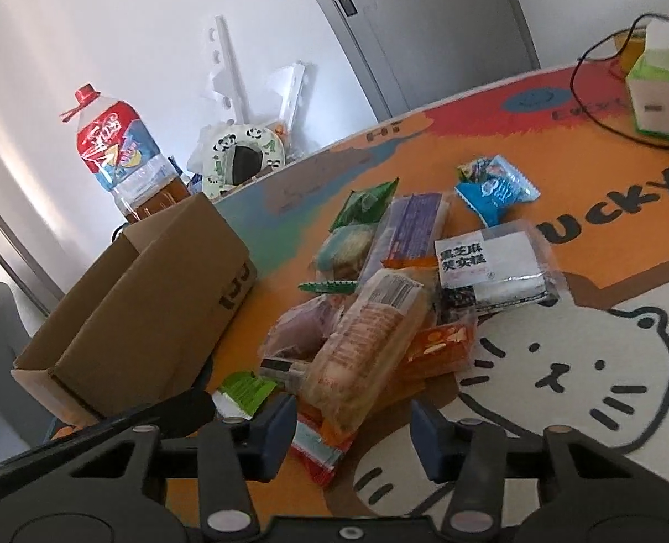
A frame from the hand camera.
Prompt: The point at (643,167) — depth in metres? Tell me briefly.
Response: Close to 0.252m.

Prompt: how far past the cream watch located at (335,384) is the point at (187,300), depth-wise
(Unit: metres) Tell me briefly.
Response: This image doesn't seem to have a cream watch in it.

